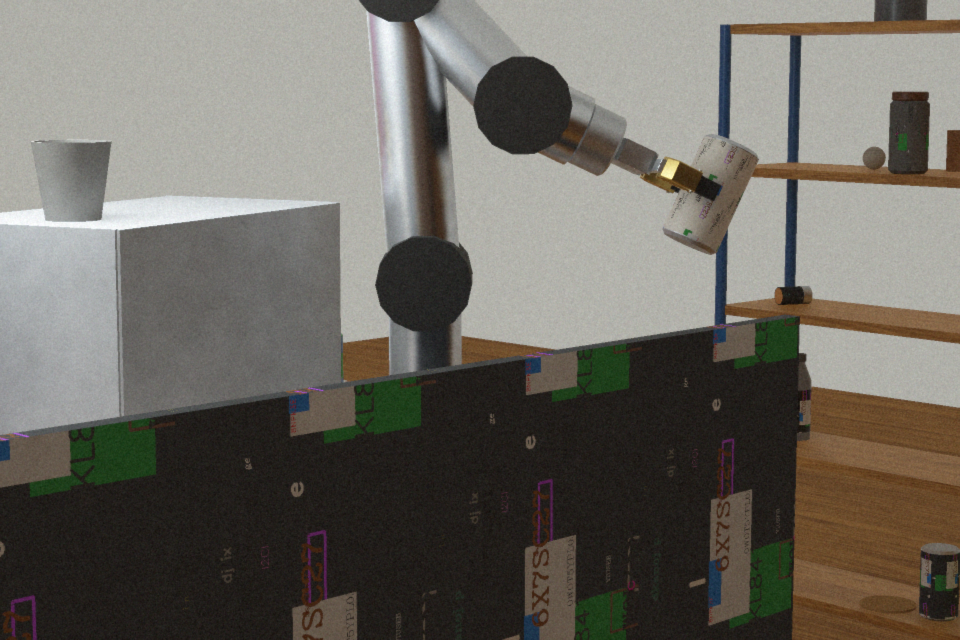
From the look of it, the cup at pixel column 72, row 178 is 1.91 meters from the camera.
Pixel column 562, row 112 is at a depth of 2.00 meters.
Measured from the camera, the can at pixel column 703, row 213 is 2.06 meters away.
Pixel column 206, row 496 appears at a camera distance of 1.49 meters.
From where the picture was taken, pixel column 251, row 610 is about 1.53 meters away.
The cup at pixel column 72, row 178 and the can at pixel column 703, row 213 sit about 0.68 meters from each other.
Along the camera's viewing axis, pixel column 237, row 378 is 2.03 meters out.
From where the picture was taken, pixel column 432, row 117 is about 2.05 meters away.
